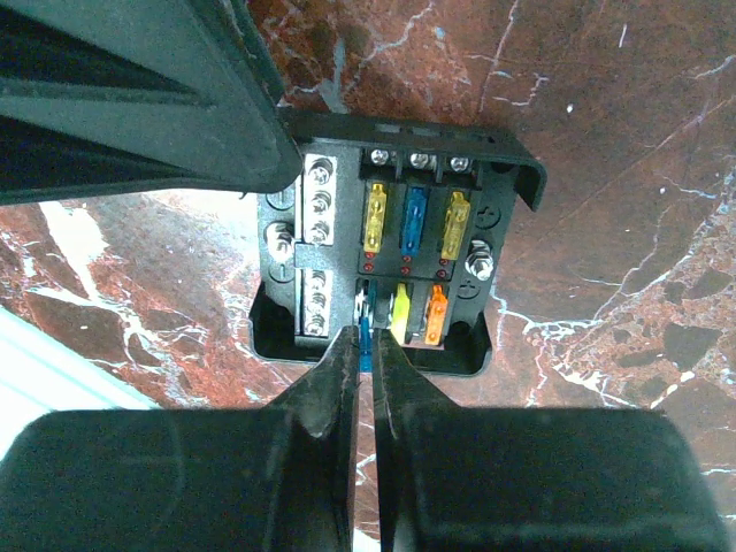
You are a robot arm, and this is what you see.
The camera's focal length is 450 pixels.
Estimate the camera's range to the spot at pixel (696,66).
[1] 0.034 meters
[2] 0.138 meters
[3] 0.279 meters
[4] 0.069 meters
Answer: [2] 0.138 meters
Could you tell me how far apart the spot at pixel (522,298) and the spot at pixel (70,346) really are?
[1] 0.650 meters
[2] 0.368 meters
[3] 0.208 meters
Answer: [3] 0.208 meters
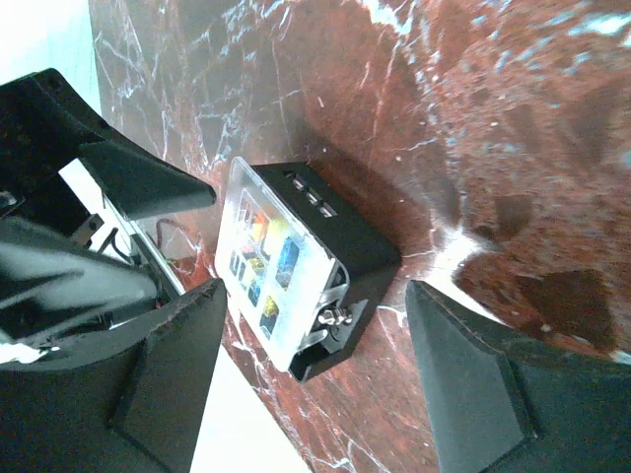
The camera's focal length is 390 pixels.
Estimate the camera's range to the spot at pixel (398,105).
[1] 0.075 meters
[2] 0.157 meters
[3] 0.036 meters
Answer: [2] 0.157 meters
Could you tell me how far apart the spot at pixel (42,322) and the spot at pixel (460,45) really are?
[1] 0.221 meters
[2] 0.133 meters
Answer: [1] 0.221 meters
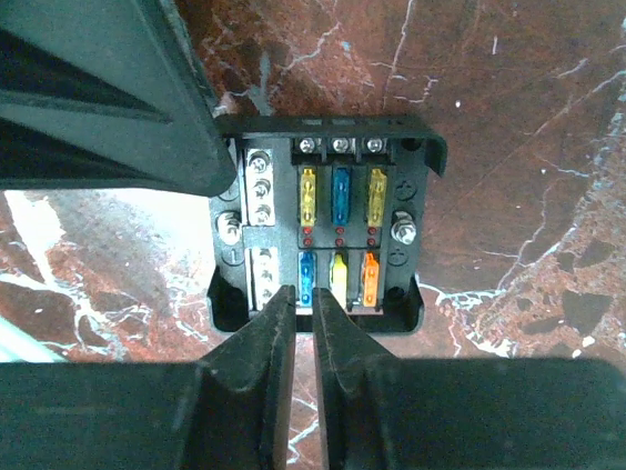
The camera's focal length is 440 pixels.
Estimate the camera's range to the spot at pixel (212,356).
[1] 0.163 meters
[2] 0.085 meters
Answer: [2] 0.085 meters
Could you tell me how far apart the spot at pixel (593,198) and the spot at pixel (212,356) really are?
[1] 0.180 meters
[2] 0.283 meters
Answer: [1] 0.180 meters
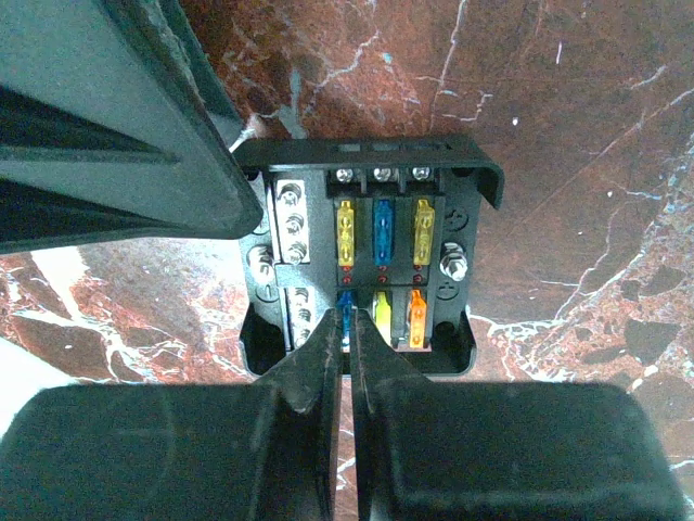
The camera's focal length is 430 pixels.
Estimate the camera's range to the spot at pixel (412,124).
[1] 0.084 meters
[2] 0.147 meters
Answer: [2] 0.147 meters
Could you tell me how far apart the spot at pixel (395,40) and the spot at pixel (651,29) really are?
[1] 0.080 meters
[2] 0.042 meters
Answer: [1] 0.080 meters
